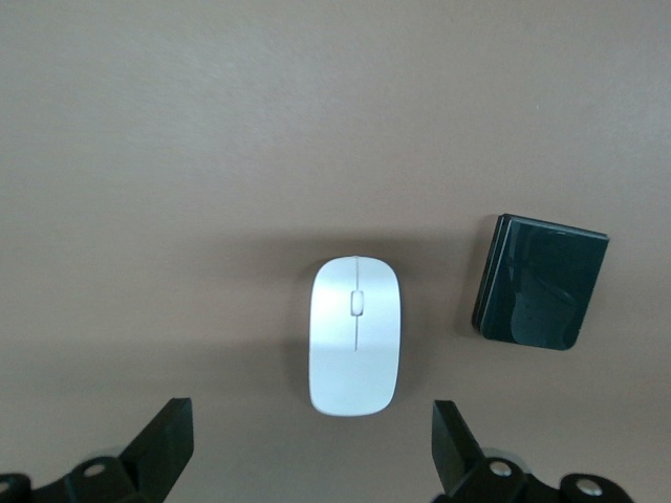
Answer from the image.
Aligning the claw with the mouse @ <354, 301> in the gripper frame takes 0.8 in to the right and 1.0 in up.
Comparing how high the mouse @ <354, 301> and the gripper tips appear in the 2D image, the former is higher.
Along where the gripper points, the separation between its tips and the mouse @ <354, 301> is 3.7 in.
